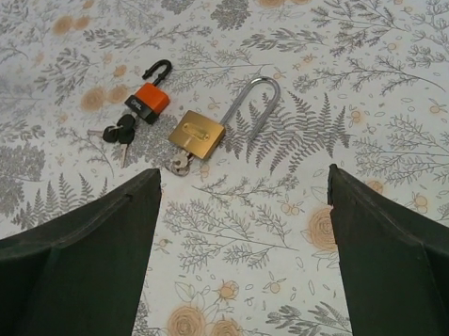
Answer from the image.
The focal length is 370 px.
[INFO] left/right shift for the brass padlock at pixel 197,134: Left: 6 centimeters
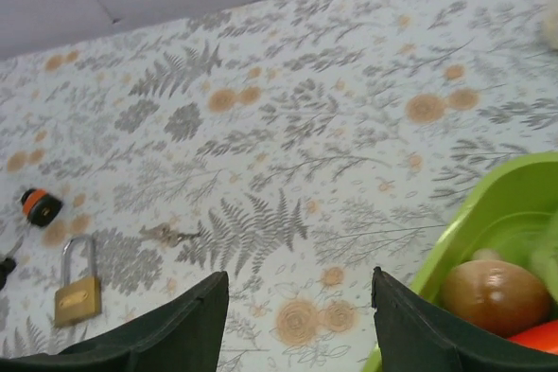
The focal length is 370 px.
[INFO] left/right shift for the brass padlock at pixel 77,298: Left: 26 centimeters
